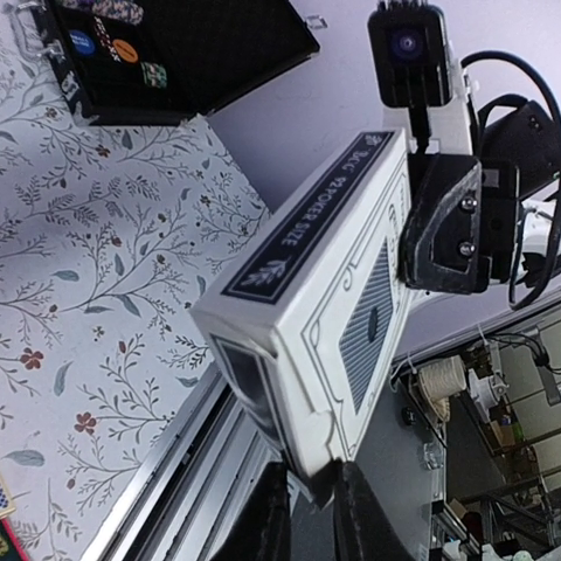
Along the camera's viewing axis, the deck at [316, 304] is 70 mm out.
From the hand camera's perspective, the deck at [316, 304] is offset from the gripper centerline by 52 mm up.
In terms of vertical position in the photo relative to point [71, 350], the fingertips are further down.
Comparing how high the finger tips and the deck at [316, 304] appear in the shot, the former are lower.
